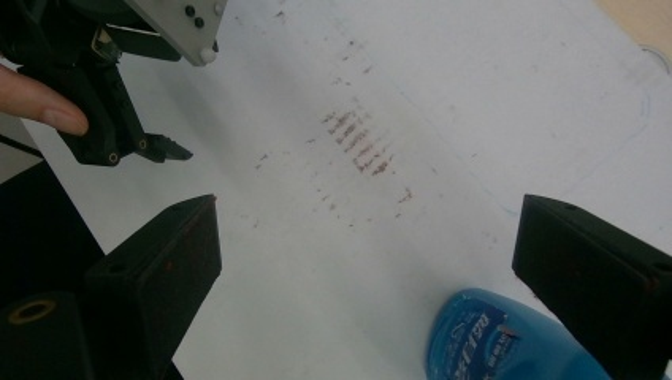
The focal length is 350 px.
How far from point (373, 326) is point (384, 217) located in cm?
9.5

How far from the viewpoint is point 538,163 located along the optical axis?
11.80 inches

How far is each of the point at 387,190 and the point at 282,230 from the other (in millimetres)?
101

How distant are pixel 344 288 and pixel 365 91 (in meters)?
0.18

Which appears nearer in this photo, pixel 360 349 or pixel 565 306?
pixel 565 306

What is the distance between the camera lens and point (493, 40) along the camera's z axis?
314mm

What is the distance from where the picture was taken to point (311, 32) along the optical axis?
13.01 inches

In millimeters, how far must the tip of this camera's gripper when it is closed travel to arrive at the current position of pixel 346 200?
200

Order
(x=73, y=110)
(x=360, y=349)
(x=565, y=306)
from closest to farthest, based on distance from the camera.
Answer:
(x=565, y=306) → (x=73, y=110) → (x=360, y=349)

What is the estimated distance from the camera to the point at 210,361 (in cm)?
30.9

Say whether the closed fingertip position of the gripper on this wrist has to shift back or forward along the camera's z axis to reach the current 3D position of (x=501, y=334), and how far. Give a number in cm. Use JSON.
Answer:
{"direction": "forward", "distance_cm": 9.2}

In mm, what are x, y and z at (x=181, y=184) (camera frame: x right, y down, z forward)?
(-147, -5, 328)

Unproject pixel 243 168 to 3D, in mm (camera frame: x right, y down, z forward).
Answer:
(-87, -20, 323)

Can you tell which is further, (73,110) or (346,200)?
(346,200)

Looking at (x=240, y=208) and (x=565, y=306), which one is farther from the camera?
(x=240, y=208)

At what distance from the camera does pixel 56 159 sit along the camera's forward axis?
345mm

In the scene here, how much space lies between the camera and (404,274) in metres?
0.30

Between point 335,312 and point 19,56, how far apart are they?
28.0cm

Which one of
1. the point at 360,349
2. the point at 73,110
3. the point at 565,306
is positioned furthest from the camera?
the point at 360,349

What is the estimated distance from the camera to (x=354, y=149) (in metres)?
0.32

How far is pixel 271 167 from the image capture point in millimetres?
321

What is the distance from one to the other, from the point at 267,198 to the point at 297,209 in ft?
0.10

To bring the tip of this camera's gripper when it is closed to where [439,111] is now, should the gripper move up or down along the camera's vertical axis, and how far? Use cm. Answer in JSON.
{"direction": "up", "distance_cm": 7.7}

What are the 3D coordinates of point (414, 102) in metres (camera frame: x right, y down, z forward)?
(0.072, -0.080, 0.315)

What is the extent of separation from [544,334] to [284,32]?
318 millimetres

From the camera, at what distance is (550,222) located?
8.5 cm

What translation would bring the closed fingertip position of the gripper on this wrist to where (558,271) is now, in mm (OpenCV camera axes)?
(46, 13, -29)
